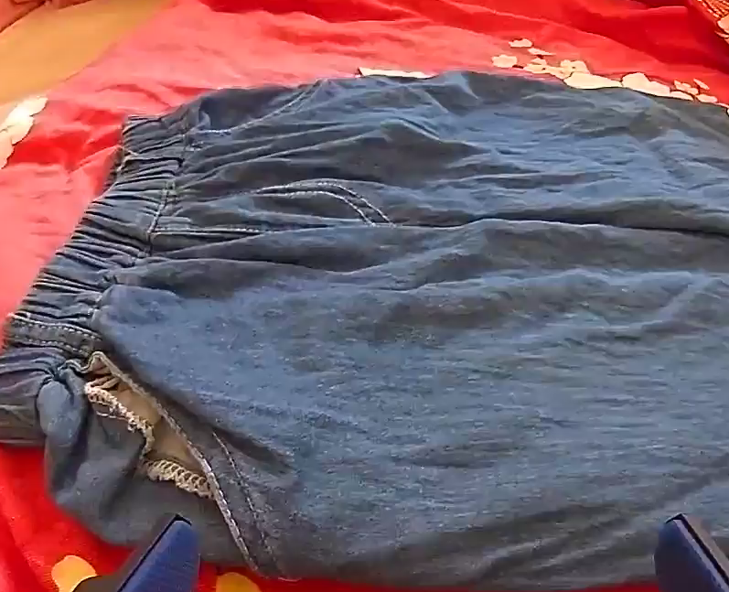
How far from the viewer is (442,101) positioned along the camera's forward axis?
1.076ft

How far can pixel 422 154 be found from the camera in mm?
281

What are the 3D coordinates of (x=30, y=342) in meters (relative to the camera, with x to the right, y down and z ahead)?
(-0.115, 0.012, 0.169)

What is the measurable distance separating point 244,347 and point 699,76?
535mm

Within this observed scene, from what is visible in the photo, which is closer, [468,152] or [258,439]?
[258,439]

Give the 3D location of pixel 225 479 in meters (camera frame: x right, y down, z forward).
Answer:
(-0.037, 0.046, 0.137)

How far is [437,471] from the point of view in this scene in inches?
5.77

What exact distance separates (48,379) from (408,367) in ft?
0.382

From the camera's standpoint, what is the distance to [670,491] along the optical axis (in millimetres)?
141

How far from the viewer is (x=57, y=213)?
9.97 inches

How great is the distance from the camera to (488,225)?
0.235 metres

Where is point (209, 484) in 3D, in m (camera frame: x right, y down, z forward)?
(-0.041, 0.048, 0.137)

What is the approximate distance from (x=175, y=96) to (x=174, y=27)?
151 mm

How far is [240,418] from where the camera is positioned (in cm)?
14.6

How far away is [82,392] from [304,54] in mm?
343

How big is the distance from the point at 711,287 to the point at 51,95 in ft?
1.417

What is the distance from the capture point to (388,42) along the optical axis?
450 millimetres

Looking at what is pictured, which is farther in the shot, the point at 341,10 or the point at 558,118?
the point at 341,10

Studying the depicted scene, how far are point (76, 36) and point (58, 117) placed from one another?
0.995 ft

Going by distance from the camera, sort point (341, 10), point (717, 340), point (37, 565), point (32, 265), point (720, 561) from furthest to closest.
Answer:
1. point (341, 10)
2. point (32, 265)
3. point (717, 340)
4. point (37, 565)
5. point (720, 561)

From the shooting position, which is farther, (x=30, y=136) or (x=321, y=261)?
(x=30, y=136)

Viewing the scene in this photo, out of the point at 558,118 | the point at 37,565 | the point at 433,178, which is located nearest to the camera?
the point at 37,565

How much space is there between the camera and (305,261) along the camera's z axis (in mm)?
228
